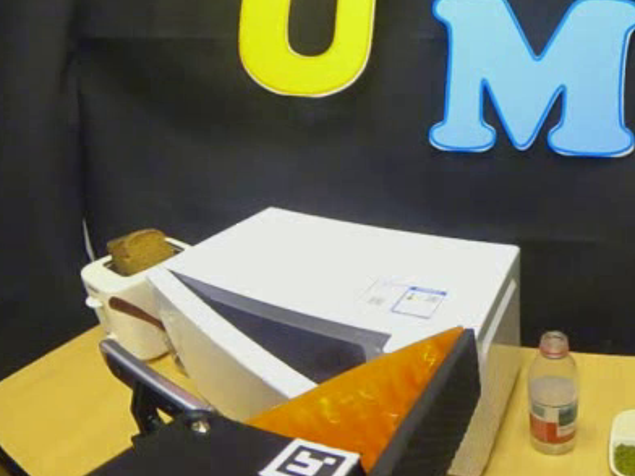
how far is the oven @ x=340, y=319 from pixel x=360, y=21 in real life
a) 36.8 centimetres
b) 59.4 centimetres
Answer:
b)
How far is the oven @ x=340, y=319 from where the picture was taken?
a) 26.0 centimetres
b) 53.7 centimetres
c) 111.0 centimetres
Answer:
b)
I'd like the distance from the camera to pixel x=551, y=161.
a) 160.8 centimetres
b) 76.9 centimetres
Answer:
b)
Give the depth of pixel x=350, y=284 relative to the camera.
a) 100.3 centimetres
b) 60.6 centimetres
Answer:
b)
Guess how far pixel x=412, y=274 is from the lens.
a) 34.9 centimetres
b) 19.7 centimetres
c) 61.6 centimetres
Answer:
c)
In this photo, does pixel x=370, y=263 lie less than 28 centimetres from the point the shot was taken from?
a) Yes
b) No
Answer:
b)
